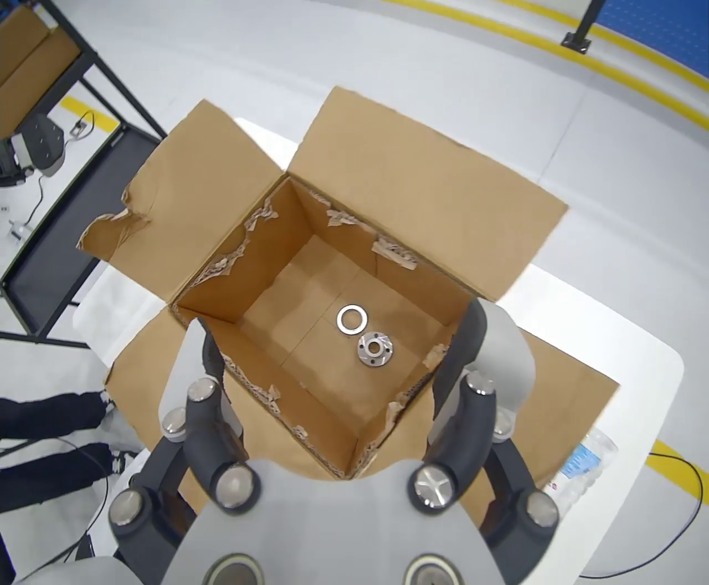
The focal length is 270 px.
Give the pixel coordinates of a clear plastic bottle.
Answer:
(581, 466)

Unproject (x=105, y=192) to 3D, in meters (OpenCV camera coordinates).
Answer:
(-0.810, -0.322, 0.853)

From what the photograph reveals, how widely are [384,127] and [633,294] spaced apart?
4.143 ft

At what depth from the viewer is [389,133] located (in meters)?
0.313

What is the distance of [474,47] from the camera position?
141.6cm

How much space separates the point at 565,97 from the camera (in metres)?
1.257

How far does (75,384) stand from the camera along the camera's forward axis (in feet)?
3.626

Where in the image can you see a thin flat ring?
(353, 320)

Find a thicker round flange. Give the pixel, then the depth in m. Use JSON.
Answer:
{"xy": [373, 349], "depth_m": 0.426}

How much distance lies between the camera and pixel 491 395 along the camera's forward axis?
75 millimetres

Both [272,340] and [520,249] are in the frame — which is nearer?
[520,249]

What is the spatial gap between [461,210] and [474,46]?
1.810 m

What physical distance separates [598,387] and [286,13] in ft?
8.228

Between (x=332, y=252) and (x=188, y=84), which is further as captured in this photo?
(x=188, y=84)

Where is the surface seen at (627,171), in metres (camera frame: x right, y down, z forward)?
(1.258, -0.532, 1.107)

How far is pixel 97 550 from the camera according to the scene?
0.619m

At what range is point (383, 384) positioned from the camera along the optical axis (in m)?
0.418

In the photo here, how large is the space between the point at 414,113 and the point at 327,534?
1634 millimetres

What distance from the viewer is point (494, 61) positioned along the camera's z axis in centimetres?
137.4
